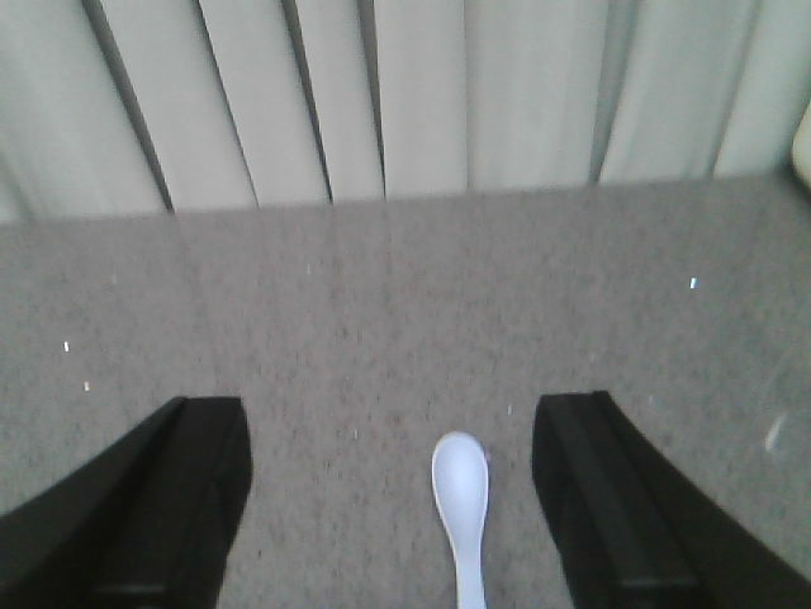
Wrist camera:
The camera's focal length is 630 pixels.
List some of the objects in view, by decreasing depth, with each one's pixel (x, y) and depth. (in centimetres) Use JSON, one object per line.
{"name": "white curtain", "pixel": [108, 107], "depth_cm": 63.5}
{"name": "white plastic spoon", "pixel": [460, 478], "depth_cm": 41.3}

